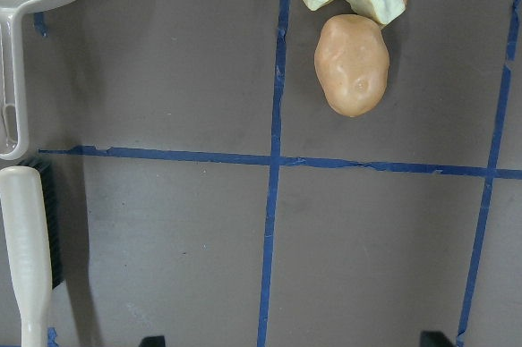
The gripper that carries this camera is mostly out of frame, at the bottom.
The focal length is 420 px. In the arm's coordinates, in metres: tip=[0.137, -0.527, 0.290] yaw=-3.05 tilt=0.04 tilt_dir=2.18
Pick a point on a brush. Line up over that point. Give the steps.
Brush: pixel (25, 183)
Spot straight below the gripper: (264, 206)
Gap right in the picture ≈ -0.226 m
Gap up in the picture ≈ 0.039 m
Picture right, in the arm's axes = (cos(yaw), sin(yaw)) = (cos(-3.05), sin(-3.05)) = (-0.996, -0.091)
Picture up, in the arm's axes = (-sin(yaw), cos(yaw)) = (0.091, -0.996)
Move = gap right × picture right + gap up × picture up = -0.226 × (-0.996, -0.091) + 0.039 × (0.091, -0.996) = (0.229, -0.018) m
New position = tip + move = (0.137, -0.527) + (0.229, -0.018) = (0.366, -0.545) m
Distance to move = √(0.229² + (-0.018)²) = 0.230 m
Lined up before the move (within 0.02 m)? 0.230 ≥ 0.02, so no
